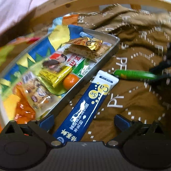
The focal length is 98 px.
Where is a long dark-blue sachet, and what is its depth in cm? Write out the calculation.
Pixel: (87, 105)
Endpoints: (77, 101), (95, 114)
Span in the image = sqrt((95 - 77)**2 + (114 - 101)**2) = 22 px
Physical span ~ 3.7 cm
Depth = focal length * physical span / span in the image = 98 * 3.7 / 22 = 16.5 cm
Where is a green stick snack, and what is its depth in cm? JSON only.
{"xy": [133, 74], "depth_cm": 16.8}
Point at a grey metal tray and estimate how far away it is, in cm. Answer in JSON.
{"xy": [87, 77], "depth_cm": 18.7}
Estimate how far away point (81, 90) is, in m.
0.19
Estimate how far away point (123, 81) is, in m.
0.18
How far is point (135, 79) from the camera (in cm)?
17.2
